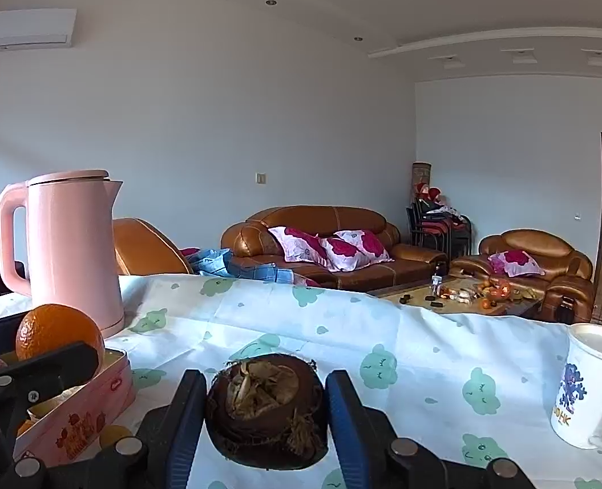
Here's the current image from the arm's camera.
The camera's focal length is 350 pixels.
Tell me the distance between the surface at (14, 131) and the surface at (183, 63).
A string stretched from the surface at (14, 131) to the surface at (183, 63) would measure 1.43 m.
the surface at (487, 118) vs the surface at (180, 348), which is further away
Depth comparison of the surface at (487, 118) and the surface at (180, 348): the farther is the surface at (487, 118).
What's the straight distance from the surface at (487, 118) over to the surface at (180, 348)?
From the surface at (487, 118) to the surface at (180, 348) it is 4.59 m.
